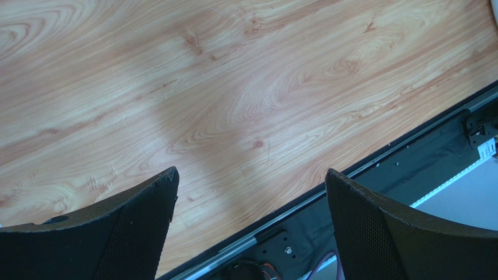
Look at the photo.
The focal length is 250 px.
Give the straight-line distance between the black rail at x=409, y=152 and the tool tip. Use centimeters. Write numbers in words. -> forty-four centimetres
